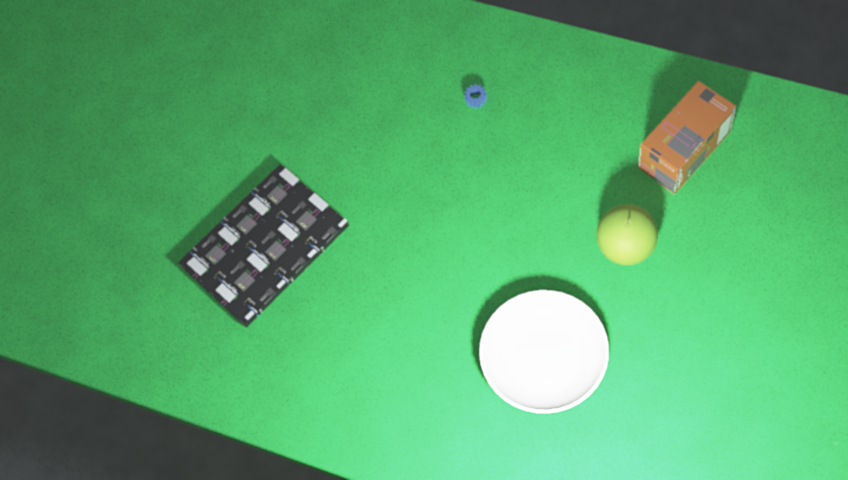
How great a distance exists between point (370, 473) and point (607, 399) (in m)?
0.32

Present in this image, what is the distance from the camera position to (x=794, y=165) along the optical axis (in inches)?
69.09

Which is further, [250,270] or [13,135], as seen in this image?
[13,135]

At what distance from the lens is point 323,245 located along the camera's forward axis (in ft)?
5.82

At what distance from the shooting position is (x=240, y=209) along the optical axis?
1.81 m

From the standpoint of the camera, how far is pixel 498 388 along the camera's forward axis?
1.65 metres

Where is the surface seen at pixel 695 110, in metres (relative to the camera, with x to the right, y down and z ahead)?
(0.364, -0.174, 1.720)

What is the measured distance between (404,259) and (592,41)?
0.43m

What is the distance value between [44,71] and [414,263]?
66.5 centimetres

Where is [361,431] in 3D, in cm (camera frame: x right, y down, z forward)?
(-8.2, 25.1, 168.0)

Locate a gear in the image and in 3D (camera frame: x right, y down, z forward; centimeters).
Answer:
(475, 91), at (7.4, -21.4, 184.9)

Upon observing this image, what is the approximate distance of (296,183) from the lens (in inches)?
71.51

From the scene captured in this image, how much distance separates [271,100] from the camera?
1.89 meters

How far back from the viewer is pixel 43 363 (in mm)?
1770

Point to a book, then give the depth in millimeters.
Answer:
(263, 245), 1784 millimeters

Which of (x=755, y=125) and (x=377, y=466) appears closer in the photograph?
(x=377, y=466)

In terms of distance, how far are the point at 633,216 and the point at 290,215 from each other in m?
0.48

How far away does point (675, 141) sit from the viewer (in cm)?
170.5

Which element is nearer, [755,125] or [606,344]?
[606,344]
